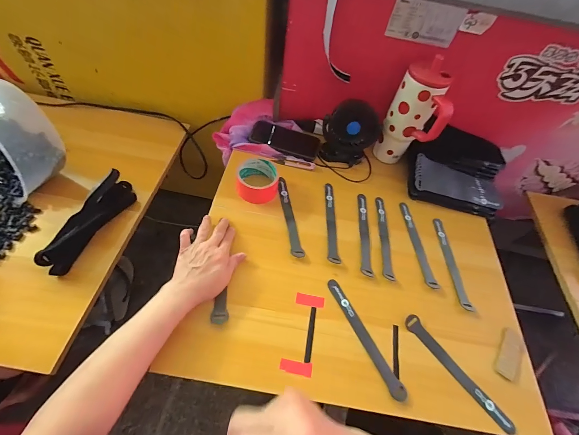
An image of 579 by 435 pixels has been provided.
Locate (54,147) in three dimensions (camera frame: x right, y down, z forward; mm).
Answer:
(-471, -139, 549)

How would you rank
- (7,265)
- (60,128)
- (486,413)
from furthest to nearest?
(60,128), (7,265), (486,413)

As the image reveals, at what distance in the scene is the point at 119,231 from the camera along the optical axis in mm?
578

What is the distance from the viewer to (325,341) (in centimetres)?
43.8

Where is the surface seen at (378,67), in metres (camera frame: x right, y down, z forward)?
(0.185, -0.311, 0.569)

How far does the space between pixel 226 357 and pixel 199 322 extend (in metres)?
0.07

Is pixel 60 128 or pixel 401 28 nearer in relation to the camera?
pixel 401 28

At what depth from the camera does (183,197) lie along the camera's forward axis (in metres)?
1.09

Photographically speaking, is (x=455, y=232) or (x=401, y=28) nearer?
(x=401, y=28)

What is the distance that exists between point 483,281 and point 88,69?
1029mm

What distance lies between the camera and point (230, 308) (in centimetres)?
45.0

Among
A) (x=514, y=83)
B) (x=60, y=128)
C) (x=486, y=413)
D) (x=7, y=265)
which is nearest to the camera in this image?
(x=486, y=413)

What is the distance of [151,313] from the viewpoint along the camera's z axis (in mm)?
378

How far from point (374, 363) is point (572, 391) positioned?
1.03 meters

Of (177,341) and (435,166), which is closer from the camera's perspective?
(177,341)

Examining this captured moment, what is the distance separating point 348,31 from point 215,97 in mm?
490

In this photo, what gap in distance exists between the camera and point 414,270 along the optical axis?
0.52m

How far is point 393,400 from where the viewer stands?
1.320 ft

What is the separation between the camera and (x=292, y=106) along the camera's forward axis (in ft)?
2.30

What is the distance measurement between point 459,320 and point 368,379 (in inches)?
8.15

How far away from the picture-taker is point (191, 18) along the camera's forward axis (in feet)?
2.40

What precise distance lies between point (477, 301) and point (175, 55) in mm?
949

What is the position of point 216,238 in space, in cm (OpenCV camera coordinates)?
(-12.6, 3.7, 47.3)
